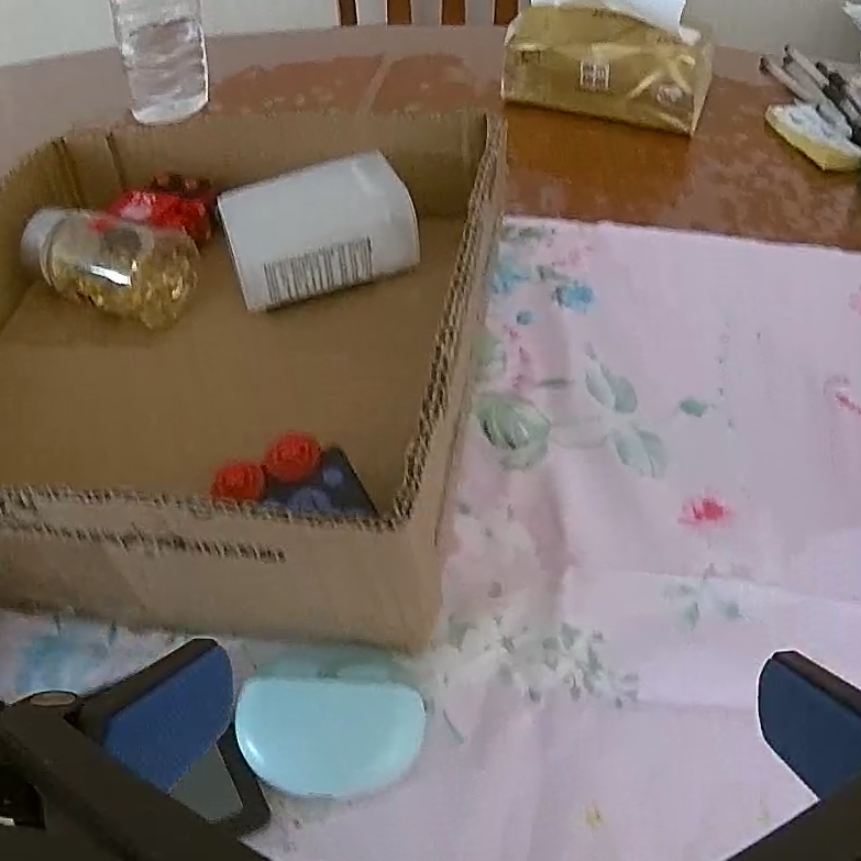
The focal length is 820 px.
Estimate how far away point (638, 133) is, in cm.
49.5
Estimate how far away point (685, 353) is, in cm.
36.0
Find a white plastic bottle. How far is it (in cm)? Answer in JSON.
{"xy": [320, 245], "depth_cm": 33.8}
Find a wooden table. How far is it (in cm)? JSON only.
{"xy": [637, 161], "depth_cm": 47.3}
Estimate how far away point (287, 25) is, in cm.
119.8
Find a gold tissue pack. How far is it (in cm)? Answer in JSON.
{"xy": [609, 67], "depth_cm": 47.2}
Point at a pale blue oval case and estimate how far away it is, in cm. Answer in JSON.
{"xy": [331, 724], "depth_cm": 23.2}
